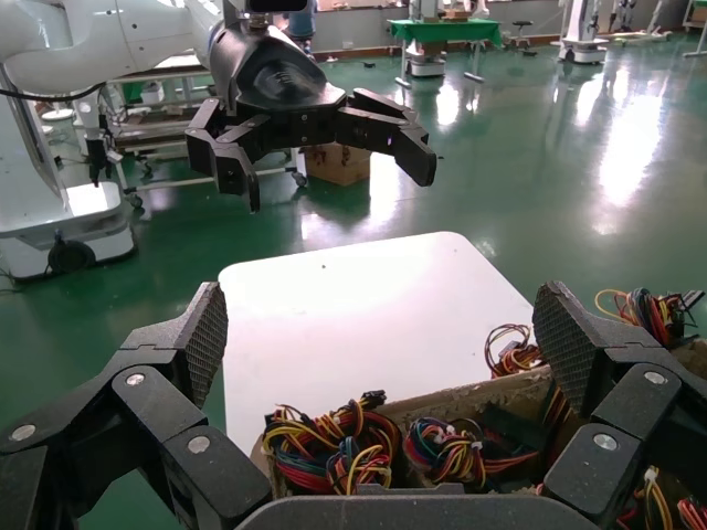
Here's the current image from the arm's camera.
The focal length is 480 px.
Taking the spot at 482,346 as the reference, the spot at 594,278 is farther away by 137 cm.
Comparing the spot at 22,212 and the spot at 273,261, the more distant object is the spot at 22,212.
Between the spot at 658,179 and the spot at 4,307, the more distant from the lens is the spot at 658,179.
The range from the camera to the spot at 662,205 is 281 cm.
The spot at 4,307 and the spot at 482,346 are 217 cm apart.
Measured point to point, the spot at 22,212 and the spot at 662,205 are 331 cm apart.
